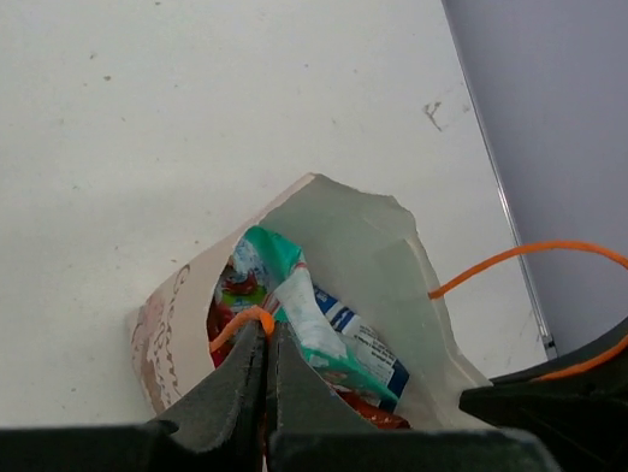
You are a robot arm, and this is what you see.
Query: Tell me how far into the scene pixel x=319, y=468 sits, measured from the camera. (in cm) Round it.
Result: ~3 cm
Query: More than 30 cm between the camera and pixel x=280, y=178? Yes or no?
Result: Yes
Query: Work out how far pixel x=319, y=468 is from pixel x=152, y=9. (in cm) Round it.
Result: ~60 cm
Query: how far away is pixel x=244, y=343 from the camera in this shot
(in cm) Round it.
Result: ~12 cm
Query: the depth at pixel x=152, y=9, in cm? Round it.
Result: ~53 cm
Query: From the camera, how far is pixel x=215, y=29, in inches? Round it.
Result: ~22 in
